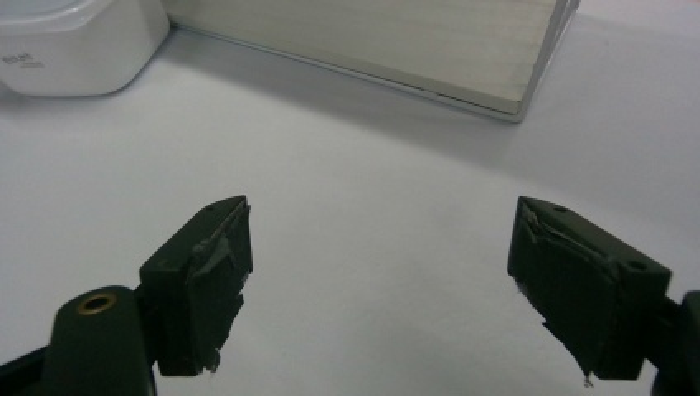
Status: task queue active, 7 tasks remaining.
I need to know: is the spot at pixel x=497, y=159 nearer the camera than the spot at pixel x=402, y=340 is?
No.
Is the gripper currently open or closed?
Open
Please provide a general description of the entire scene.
Two dark gripper fingers with worn, ragged inner surfaces extend over a plain white surface. A white container with rounded corners is partly visible at the upper left, beside a flat, pale panel-like object with a light-coloured rim along the top. The surface between the fingers is empty.
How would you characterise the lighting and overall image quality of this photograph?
Dim, slightly soft and grainy
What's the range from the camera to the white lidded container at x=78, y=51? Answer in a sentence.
The white lidded container at x=78, y=51 appears at a camera distance of 9.6 inches.
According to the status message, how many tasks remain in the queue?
The status message reports that 7 tasks remain.
